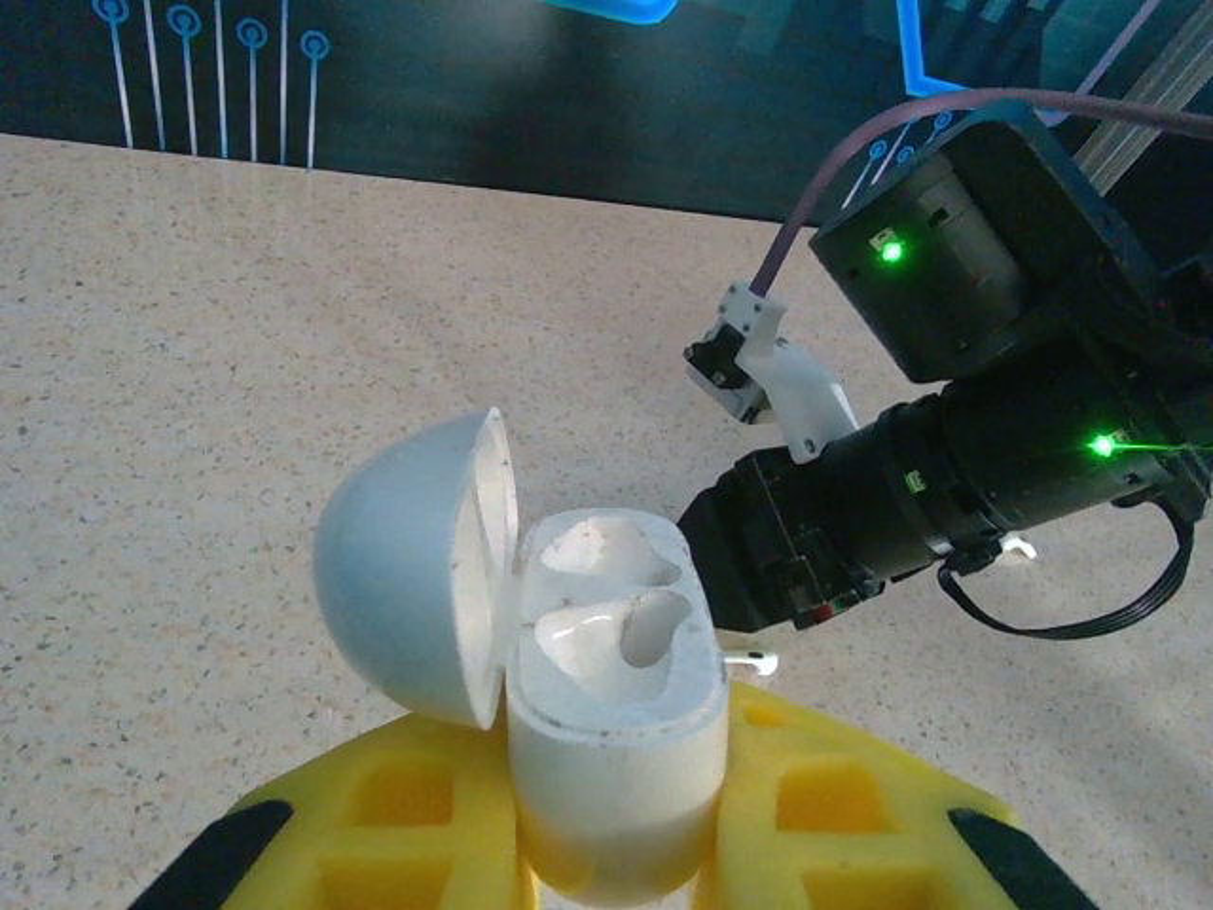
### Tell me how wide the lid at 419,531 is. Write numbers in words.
Two centimetres.

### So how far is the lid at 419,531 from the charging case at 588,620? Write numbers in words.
Two centimetres.

